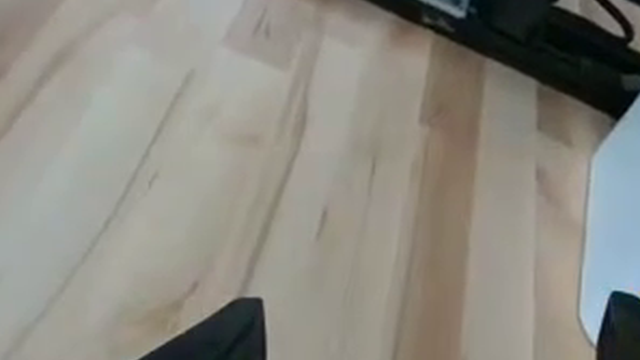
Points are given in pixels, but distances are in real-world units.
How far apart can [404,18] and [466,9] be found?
0.151ft

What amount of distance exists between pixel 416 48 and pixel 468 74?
0.138 feet

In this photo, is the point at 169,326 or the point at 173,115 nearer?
the point at 169,326

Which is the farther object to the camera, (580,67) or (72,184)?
(580,67)

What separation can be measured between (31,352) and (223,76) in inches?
7.71

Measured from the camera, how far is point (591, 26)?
56.1cm

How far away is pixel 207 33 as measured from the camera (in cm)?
43.6

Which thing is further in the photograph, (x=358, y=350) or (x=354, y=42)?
(x=354, y=42)

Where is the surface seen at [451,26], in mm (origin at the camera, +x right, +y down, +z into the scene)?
(98, -113, 517)

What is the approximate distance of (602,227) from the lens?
1.385 feet

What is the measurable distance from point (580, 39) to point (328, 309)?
0.334 m

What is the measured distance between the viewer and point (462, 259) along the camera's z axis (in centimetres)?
39.6

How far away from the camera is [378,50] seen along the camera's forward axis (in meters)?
0.486

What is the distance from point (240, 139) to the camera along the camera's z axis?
39.4 cm

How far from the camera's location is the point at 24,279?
0.303 m

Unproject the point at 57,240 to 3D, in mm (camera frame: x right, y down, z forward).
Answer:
(-117, 27, 319)

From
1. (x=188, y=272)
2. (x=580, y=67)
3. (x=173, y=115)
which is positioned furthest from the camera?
(x=580, y=67)

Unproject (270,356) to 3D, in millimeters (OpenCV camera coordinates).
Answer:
(-22, 81, 319)

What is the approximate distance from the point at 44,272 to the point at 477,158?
27.2 cm

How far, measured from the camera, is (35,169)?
0.338m

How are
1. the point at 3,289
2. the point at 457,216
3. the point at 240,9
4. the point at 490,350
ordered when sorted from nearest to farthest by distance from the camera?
the point at 3,289, the point at 490,350, the point at 457,216, the point at 240,9

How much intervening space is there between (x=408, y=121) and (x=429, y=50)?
83 millimetres

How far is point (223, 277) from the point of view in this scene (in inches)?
13.25
